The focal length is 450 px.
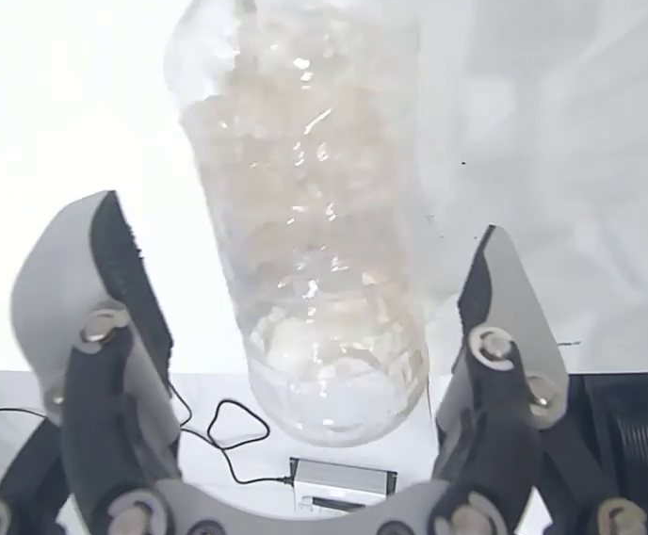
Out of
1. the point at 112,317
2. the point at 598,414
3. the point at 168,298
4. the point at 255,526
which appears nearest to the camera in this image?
the point at 255,526

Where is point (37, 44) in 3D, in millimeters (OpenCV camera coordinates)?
(-113, -87, 163)

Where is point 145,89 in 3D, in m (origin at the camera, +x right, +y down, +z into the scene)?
(-0.070, -0.069, 0.168)

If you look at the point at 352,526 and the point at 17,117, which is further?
the point at 17,117

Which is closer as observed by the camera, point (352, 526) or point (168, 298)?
point (352, 526)

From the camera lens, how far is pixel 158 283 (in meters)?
0.217

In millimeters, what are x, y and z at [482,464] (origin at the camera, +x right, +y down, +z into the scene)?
(25, 31, 73)

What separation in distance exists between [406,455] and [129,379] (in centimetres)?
119.6

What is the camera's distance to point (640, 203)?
165mm

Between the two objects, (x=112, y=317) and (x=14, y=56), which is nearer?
(x=112, y=317)

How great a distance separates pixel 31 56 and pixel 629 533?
22.7cm

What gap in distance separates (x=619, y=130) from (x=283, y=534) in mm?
163

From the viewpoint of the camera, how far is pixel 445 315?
20.5cm

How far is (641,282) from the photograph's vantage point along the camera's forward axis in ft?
0.597

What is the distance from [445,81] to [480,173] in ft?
0.122

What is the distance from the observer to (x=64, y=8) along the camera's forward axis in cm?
15.4

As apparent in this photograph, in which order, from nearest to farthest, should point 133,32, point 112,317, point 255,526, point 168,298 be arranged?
point 255,526
point 112,317
point 133,32
point 168,298

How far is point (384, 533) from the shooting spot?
0.063 m

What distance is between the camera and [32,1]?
154 mm

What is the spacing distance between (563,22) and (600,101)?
30 mm

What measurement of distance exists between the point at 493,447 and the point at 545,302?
0.135 m

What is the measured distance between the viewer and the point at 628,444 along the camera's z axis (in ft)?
2.118

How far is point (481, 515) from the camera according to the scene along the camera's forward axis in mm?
65
